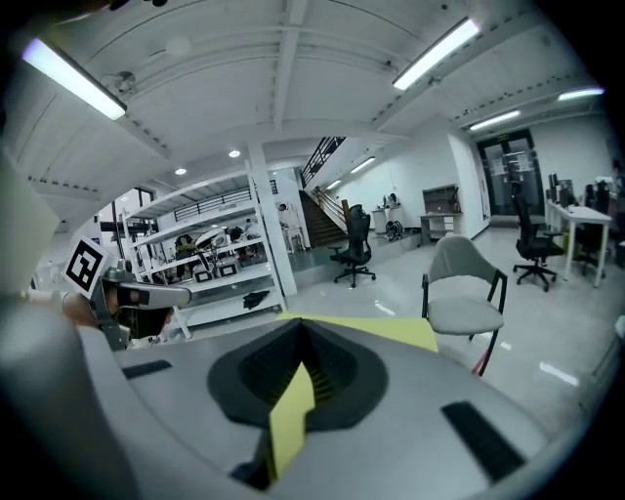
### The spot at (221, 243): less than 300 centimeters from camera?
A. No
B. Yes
B

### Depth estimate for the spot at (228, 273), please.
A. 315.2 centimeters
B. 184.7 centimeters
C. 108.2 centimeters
B

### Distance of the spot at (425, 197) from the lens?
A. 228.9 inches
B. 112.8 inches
B

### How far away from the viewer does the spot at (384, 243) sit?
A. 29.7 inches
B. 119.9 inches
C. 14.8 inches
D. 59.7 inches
B

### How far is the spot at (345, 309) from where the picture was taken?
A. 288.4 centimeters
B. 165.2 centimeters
B

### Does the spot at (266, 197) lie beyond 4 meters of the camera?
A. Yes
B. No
B

